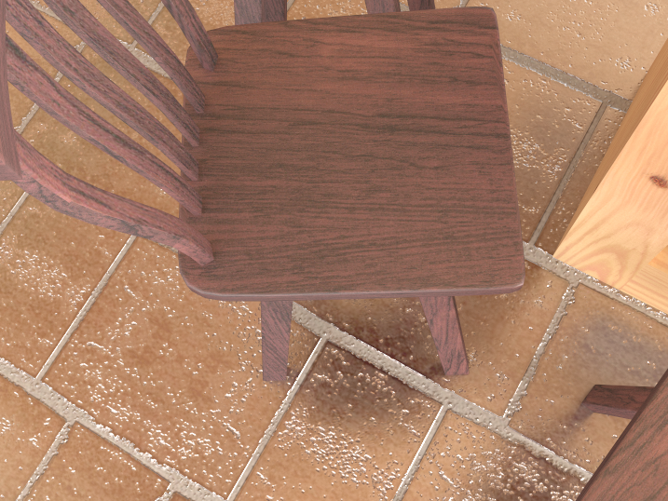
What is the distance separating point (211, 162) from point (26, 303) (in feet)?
3.46

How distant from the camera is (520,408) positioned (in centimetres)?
179

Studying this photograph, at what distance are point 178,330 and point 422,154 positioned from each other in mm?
1000

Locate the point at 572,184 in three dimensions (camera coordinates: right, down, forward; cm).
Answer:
(55, -15, 193)

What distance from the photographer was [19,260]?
1.95 meters

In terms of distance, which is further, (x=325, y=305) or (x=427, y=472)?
(x=325, y=305)

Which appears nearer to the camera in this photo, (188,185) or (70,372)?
(188,185)

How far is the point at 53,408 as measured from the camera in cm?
184

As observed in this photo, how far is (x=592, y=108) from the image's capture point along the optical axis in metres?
1.98

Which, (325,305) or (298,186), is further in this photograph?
(325,305)

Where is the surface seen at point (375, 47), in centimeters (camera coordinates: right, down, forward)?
(6, -27, 110)

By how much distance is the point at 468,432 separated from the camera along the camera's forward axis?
70.0 inches

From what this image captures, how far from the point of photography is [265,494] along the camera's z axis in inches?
69.4

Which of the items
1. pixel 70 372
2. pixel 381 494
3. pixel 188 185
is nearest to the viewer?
pixel 188 185

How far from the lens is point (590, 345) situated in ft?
5.96

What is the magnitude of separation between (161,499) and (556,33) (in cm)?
144

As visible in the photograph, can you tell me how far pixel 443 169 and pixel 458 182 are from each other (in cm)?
3

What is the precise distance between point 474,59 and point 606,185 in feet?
1.60

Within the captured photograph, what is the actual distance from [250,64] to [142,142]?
3.26 ft

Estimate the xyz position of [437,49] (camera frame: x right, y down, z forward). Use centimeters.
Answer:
(14, -27, 109)

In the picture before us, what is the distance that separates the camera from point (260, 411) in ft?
5.95

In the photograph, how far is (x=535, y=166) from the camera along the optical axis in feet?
6.38

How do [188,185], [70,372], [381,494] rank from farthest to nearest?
[70,372], [381,494], [188,185]
